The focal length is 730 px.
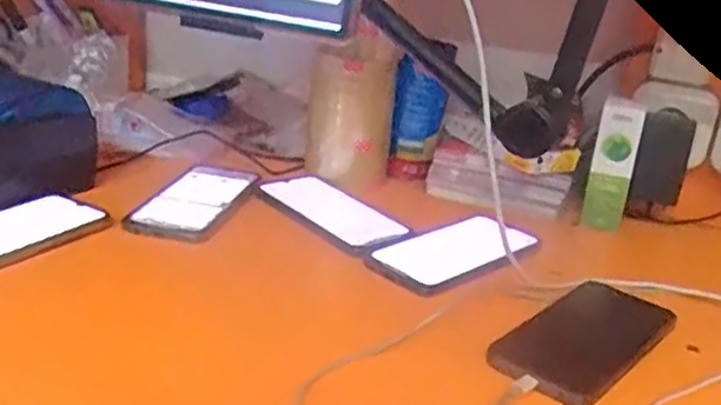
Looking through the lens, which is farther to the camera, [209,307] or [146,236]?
[209,307]

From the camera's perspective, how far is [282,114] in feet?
3.139

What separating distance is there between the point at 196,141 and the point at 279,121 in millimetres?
130

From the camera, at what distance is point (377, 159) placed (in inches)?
33.07

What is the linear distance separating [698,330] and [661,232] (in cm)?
25.4

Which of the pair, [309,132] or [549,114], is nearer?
[549,114]

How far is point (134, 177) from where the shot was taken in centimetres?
82.1

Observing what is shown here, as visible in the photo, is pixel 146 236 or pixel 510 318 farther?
pixel 146 236

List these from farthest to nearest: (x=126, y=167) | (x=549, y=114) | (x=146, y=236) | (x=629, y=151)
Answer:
(x=126, y=167) > (x=629, y=151) > (x=146, y=236) > (x=549, y=114)

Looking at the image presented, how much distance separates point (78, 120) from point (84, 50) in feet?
0.677

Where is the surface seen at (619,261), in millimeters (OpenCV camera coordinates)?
(260, 60, 734)

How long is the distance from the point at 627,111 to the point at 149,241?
0.485 m

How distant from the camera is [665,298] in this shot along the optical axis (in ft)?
1.992

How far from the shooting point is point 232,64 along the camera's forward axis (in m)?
1.117

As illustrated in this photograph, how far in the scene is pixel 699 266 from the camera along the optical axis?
0.754 m

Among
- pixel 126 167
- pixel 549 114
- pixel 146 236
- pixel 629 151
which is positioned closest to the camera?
pixel 549 114

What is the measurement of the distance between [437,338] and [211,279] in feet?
0.958

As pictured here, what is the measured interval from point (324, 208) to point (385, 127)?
0.119 metres

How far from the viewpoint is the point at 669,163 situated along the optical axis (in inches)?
29.38

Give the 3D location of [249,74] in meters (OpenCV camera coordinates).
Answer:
(-0.152, -0.175, 0.998)

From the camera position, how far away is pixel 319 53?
78.1 cm

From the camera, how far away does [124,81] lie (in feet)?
3.957

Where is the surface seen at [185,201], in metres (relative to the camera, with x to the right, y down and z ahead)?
(-0.179, -0.001, 0.744)
